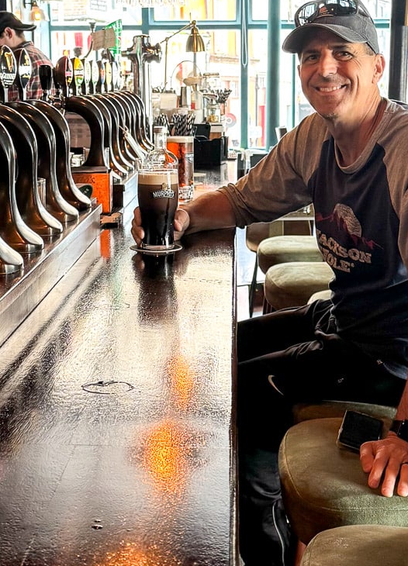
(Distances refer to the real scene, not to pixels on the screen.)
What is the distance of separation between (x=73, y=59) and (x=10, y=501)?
142 inches

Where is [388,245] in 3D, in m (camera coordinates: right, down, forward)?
(0.42, -0.08, 1.97)

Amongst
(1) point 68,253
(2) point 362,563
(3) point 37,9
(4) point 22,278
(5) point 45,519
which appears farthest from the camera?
(3) point 37,9

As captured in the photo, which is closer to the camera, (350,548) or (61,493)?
(61,493)

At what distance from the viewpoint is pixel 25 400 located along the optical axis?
1.39m

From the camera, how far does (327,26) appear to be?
6.63ft

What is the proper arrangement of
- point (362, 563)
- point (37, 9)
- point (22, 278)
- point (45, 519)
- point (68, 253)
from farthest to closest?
point (37, 9) > point (68, 253) > point (22, 278) > point (362, 563) > point (45, 519)

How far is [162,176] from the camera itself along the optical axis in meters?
2.36

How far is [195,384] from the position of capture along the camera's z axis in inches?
56.6

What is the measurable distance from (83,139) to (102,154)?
0.30 feet

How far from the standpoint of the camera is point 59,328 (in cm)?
177

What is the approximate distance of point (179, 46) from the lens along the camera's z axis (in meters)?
14.3

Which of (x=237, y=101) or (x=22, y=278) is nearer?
(x=22, y=278)

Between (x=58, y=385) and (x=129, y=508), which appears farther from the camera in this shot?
(x=58, y=385)

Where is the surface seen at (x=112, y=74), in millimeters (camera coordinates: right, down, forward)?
(-580, -1312, 5459)

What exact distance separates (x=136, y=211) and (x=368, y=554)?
1.34m

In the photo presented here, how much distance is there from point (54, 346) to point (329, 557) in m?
0.61

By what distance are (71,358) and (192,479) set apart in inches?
20.8

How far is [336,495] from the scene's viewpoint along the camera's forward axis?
1592 millimetres

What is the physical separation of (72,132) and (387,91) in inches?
179

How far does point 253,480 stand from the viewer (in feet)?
7.02

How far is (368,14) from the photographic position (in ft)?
7.32

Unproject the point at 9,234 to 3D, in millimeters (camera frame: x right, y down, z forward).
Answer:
(-405, -106, 1882)
